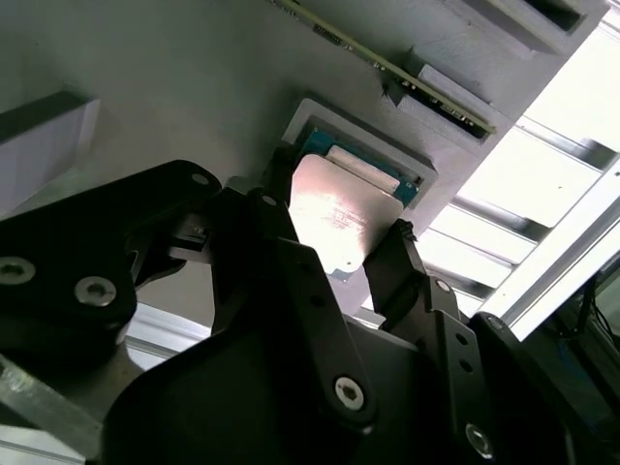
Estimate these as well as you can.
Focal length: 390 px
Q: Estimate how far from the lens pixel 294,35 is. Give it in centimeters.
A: 13 centimeters from the camera.
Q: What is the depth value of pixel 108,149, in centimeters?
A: Depth: 16 centimeters.
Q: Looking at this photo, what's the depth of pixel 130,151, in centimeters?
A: Pixel 130,151 sits about 16 centimeters away.
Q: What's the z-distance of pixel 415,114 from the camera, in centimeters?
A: Around 12 centimeters.
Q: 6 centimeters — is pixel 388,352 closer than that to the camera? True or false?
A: false
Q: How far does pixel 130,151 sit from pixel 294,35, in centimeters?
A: 8 centimeters or so.
